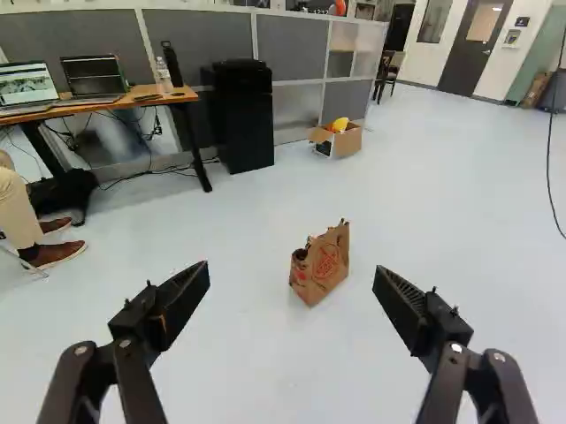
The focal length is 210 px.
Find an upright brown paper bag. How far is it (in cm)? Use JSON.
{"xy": [320, 267], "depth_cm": 97.7}
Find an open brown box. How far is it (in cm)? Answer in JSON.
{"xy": [348, 142], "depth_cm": 223.5}
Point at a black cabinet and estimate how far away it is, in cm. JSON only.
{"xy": [247, 132], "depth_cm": 179.3}
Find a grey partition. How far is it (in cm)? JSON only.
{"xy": [217, 39], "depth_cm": 163.6}
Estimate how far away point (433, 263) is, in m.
1.238
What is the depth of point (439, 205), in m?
1.686
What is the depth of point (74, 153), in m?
1.607
